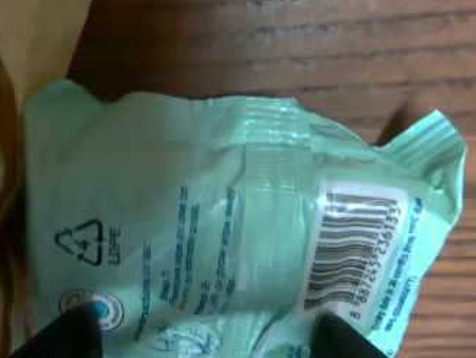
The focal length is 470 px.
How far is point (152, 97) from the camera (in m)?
0.088
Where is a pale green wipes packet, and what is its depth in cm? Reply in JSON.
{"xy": [226, 221], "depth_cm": 7.9}
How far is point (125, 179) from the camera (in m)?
0.077
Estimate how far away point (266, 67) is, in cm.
9.1
